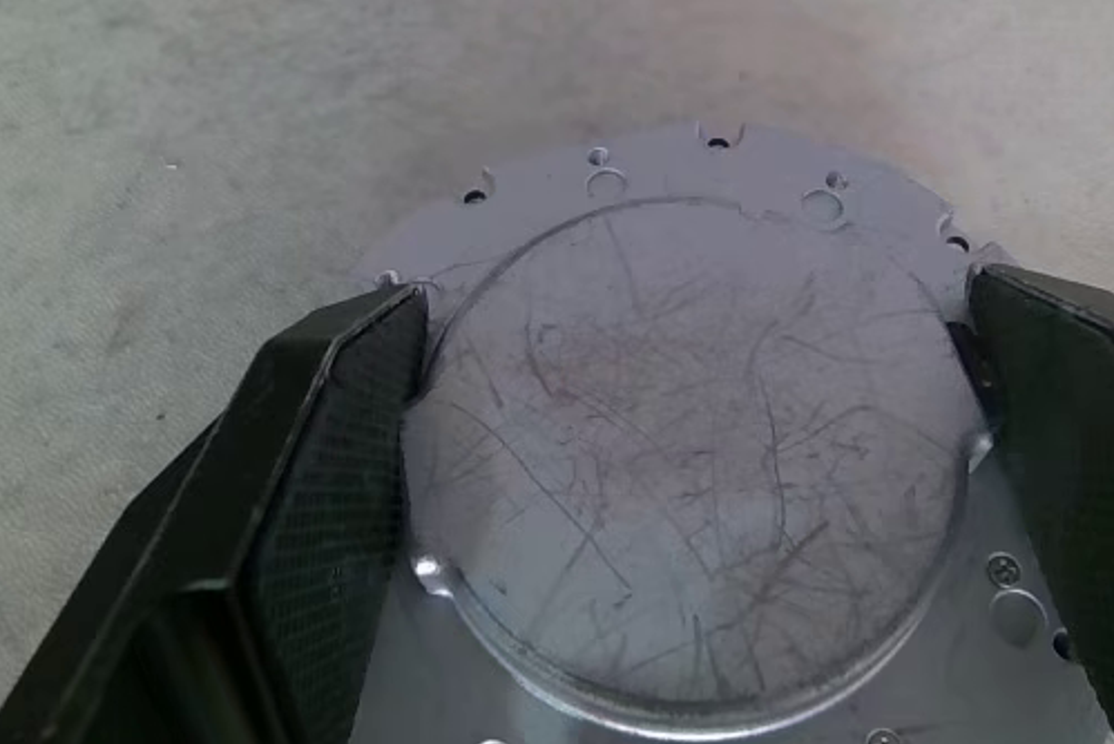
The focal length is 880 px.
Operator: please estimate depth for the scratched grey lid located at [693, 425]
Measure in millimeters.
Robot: 90
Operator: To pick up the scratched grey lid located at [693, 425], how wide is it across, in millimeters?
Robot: 58
